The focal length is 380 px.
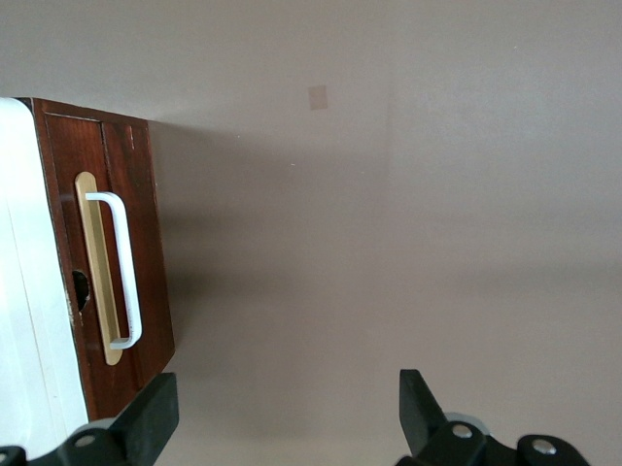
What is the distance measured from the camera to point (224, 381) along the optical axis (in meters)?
0.59

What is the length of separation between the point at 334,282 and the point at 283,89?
0.27m

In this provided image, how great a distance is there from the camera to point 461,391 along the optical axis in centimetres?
59.1

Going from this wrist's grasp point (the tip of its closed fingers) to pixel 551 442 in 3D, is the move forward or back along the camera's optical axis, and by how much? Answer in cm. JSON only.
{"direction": "back", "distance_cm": 7.0}

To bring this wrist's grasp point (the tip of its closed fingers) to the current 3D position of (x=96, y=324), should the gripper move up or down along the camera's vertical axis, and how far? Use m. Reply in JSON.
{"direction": "down", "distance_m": 0.036}

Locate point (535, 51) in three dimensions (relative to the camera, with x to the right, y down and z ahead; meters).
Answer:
(0.281, -0.236, 0.474)

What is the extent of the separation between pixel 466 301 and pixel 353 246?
19.0 cm

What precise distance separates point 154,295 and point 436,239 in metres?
0.40

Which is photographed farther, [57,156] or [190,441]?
[190,441]

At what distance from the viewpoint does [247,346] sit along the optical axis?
0.58m

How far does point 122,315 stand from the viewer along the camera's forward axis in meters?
0.43

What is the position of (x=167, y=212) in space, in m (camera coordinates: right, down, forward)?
(-0.207, -0.037, 0.532)

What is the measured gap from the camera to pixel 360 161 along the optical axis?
1.675 ft

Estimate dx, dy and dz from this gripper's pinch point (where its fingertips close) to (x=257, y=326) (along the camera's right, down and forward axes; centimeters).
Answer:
(-7.4, 8.2, 40.8)

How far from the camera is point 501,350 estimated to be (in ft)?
1.88

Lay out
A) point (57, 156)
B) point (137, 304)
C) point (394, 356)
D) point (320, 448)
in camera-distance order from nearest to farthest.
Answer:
point (57, 156), point (137, 304), point (394, 356), point (320, 448)

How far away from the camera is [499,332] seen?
1.857ft

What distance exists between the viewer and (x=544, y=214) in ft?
1.71

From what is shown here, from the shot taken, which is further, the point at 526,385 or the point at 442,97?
the point at 526,385

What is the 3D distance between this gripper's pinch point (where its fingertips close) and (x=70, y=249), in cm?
28.8

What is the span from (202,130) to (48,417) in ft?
1.18

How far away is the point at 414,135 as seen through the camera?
501 mm

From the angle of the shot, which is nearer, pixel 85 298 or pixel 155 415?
pixel 155 415

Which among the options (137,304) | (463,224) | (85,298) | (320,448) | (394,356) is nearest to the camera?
(85,298)

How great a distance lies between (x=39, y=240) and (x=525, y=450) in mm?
360

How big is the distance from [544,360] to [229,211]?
0.53 meters

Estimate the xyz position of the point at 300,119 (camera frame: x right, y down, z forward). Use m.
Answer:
(-0.017, -0.157, 0.499)
